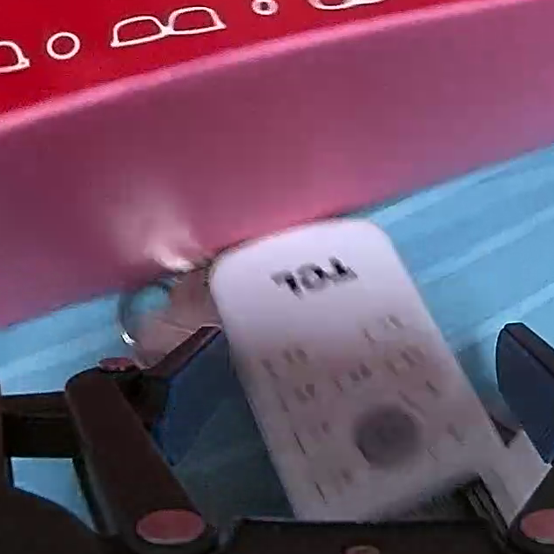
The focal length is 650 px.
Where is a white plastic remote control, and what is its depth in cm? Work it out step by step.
Position in the image: (362, 366)
Edge pixels: (252, 414), (445, 338)
Size in the image = sqrt((445 - 252)^2 + (414 - 338)^2) = 207 px
Real size: about 5.4 cm
Distance from the camera = focal length * real size / size in the image = 650 * 5.4 / 207 = 17.0 cm
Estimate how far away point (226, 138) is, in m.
0.117
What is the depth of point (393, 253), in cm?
18.5
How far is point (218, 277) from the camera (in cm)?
17.2
